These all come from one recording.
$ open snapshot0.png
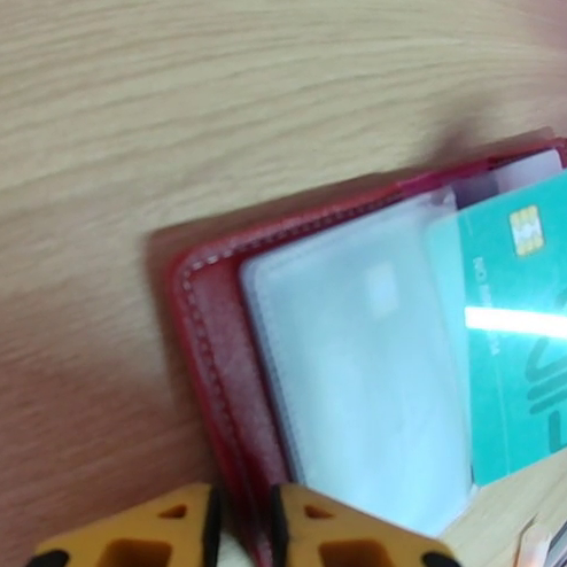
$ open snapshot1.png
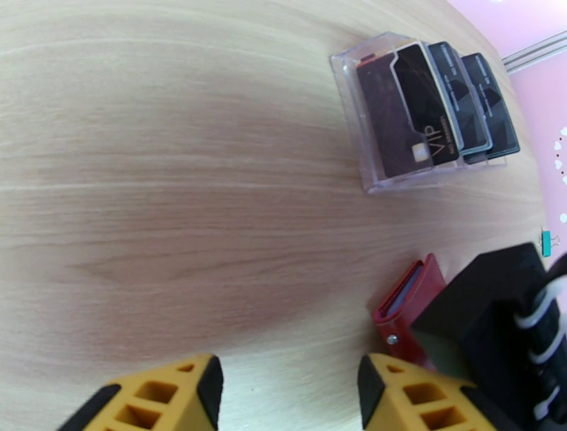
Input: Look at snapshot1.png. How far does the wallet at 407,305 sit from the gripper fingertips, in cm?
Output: 10.6 centimetres.
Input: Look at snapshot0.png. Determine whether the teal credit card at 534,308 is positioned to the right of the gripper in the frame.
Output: Yes.
